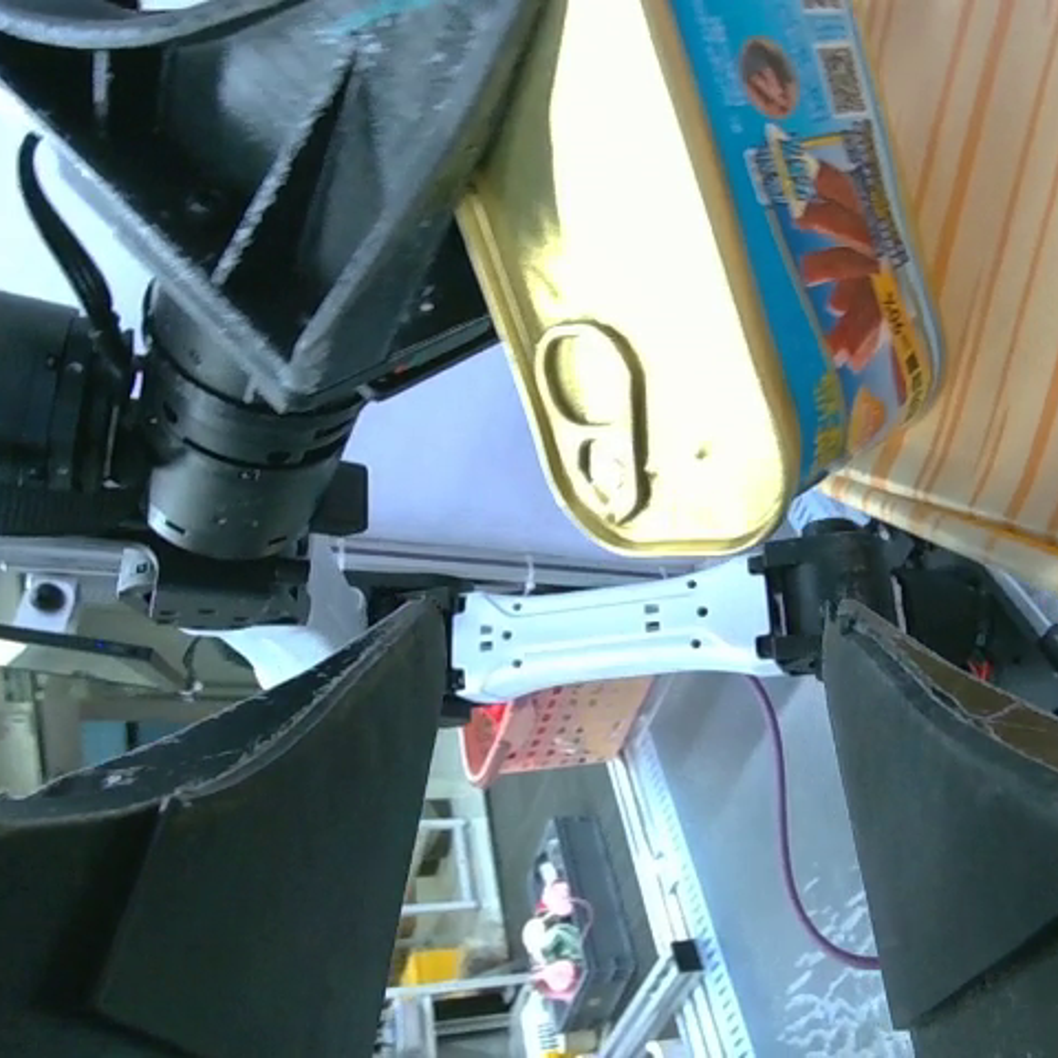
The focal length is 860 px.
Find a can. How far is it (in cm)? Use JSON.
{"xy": [682, 214], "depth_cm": 11.1}
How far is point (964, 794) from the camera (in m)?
0.085
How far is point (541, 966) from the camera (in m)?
2.807
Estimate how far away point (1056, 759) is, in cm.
8.0
